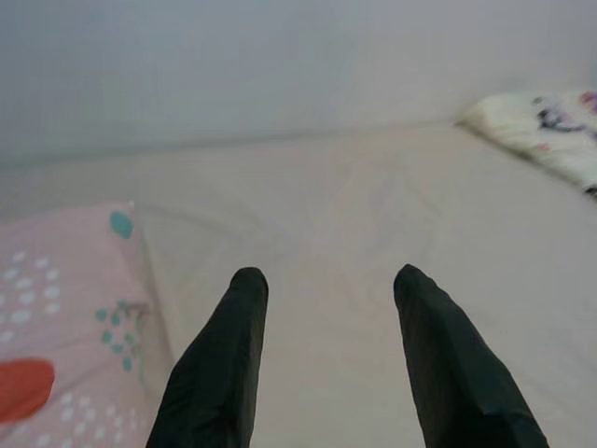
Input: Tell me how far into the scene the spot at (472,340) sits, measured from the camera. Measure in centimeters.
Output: 7.3 cm
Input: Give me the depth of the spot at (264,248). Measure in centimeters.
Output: 61.4 cm
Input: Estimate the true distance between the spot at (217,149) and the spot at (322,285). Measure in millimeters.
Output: 442 mm
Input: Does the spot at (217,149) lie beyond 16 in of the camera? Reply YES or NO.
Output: YES
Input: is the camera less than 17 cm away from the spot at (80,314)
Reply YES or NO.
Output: NO
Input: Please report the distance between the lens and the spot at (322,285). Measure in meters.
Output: 0.560 m
